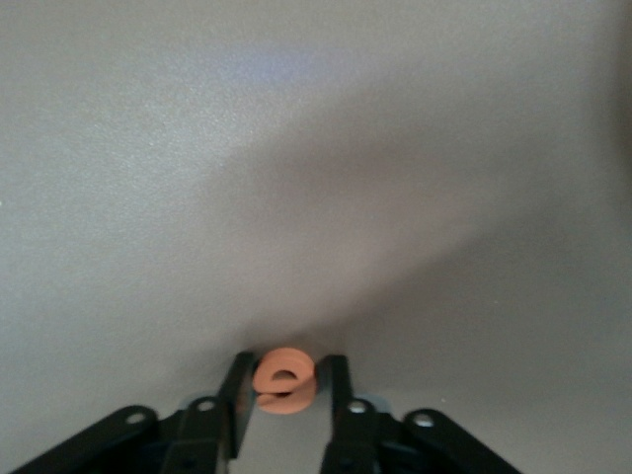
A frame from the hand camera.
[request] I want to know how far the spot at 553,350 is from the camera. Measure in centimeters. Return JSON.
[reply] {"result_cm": 15}
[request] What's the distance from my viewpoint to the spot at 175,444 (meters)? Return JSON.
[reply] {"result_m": 0.09}
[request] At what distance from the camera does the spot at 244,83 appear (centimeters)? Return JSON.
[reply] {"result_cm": 13}
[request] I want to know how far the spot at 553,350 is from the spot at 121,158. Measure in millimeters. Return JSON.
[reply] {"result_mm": 184}
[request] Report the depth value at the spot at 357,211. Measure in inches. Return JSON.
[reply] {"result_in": 6}
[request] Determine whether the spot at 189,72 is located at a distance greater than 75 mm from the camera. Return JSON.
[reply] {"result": true}
